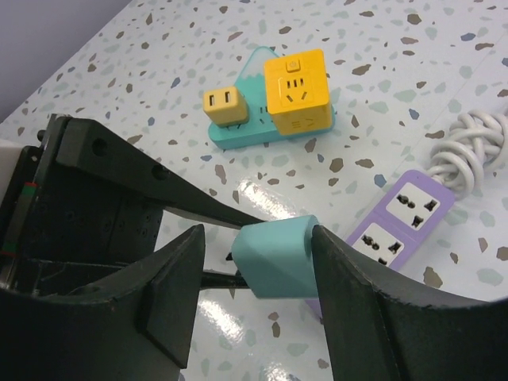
(1) If this photo were mirrored horizontally, on which side of the gripper would the purple power strip appear, right or left?
Solution: left
(2) If pixel rows were numbered from the bottom of the photo upward, which of the teal plug or the yellow cube socket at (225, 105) would sit on a lower-numbered row?
Solution: the teal plug
(3) Pushing it away from the image centre, which direction does the purple power strip go: left or right?
Solution: right
(4) If the camera may only move in a straight line, which of the teal plug or the purple power strip is the longer trip to bump?
Solution: the purple power strip
